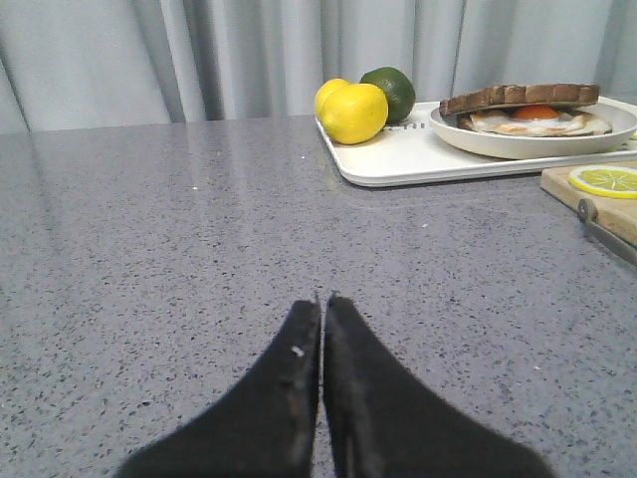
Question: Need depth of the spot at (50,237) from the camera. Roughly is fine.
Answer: 14 in.

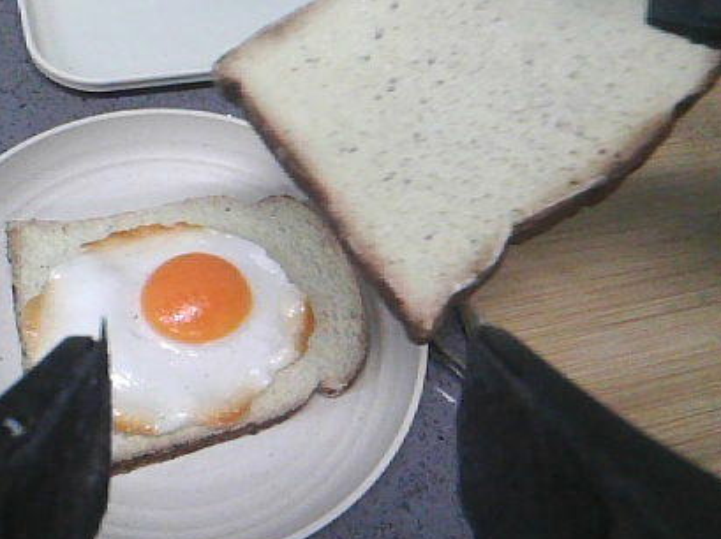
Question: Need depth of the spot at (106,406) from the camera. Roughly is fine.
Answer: 4 in.

